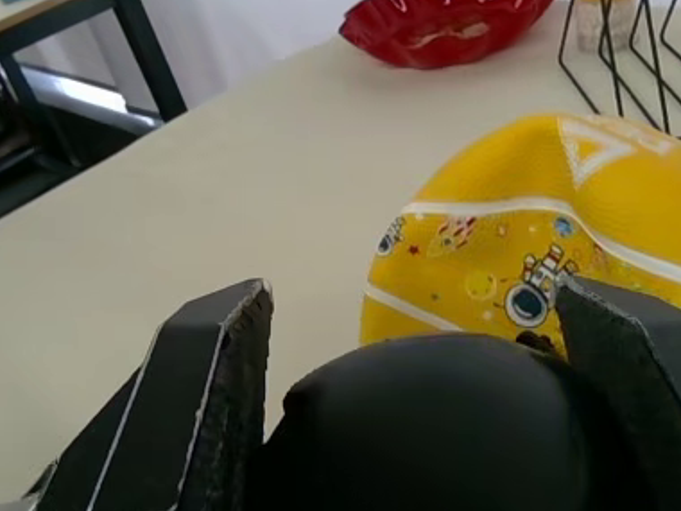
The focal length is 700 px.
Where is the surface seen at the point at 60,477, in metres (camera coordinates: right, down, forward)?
(-0.025, 0.019, 0.061)

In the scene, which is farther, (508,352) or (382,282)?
(382,282)

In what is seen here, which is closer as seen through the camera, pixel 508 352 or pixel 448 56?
pixel 508 352

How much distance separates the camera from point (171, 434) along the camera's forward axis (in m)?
0.06

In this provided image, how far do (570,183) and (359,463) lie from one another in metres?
0.21

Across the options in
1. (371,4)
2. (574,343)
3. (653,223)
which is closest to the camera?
(574,343)

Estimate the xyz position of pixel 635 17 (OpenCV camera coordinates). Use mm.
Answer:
(268, -217, 634)

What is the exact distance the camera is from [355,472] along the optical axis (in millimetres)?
70

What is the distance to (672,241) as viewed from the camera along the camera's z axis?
23.2 cm

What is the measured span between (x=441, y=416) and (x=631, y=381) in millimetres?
20

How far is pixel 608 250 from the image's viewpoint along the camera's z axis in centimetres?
24.5

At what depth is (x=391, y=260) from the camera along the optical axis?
289mm

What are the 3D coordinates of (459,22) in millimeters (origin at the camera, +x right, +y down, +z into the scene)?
(135, -265, 797)

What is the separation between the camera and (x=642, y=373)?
7.0 centimetres

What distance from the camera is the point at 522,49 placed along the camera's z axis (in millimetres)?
696

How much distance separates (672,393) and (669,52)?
2.044ft

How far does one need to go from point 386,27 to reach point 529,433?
0.78 m

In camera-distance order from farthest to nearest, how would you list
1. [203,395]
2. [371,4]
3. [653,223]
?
[371,4] → [653,223] → [203,395]

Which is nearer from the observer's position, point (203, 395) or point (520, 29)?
point (203, 395)

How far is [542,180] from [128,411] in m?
0.23

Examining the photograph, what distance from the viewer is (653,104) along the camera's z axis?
0.54 metres

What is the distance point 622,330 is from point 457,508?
2.7 centimetres

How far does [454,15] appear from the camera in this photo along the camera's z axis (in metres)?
0.81
